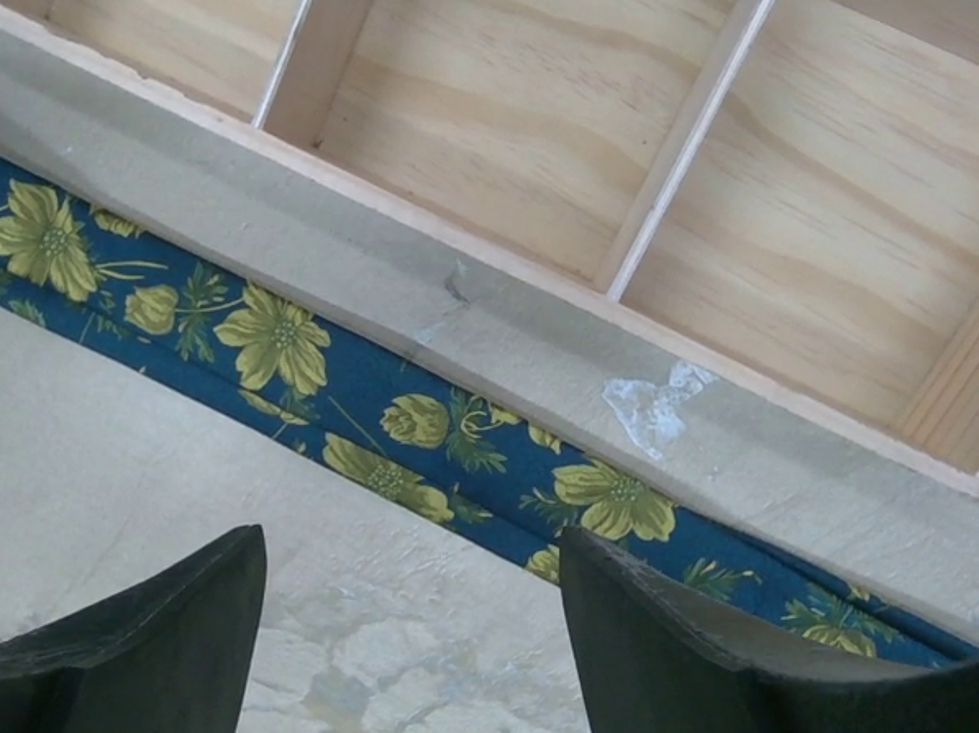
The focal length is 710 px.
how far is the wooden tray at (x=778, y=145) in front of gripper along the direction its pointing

12 centimetres

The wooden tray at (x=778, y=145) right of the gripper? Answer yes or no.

Yes

